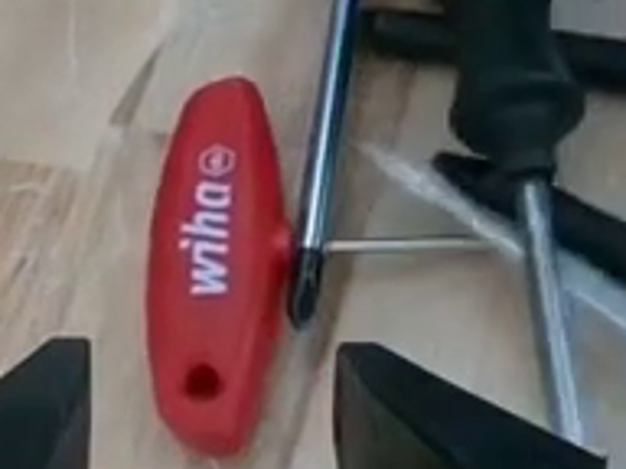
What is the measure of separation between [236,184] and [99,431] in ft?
0.17

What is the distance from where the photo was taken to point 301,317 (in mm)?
198

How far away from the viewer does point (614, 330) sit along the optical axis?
0.631 feet

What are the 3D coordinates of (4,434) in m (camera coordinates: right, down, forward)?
(-0.024, 0.016, 0.079)

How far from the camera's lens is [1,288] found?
0.700 ft

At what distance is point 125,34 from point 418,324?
101mm

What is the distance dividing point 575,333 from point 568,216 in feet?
0.07

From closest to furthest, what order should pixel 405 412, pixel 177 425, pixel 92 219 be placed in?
pixel 405 412
pixel 177 425
pixel 92 219

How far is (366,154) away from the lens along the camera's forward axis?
218 mm

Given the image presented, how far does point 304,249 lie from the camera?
202 millimetres

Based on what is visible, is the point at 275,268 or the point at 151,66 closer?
the point at 275,268

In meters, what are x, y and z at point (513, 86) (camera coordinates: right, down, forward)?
(0.034, -0.026, 0.193)

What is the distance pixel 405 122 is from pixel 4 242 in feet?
0.29

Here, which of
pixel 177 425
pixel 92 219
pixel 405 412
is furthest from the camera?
pixel 92 219

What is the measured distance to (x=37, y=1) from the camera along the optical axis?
0.26 meters

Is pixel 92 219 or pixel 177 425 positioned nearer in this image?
pixel 177 425

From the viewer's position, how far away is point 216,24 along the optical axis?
24.2 centimetres

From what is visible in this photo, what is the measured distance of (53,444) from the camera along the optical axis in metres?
0.08

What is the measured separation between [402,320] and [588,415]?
0.04 metres

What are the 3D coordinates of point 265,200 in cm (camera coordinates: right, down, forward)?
(-1.0, -0.6, 20.1)

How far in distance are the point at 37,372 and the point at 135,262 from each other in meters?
0.12

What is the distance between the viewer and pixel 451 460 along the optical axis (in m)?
0.08
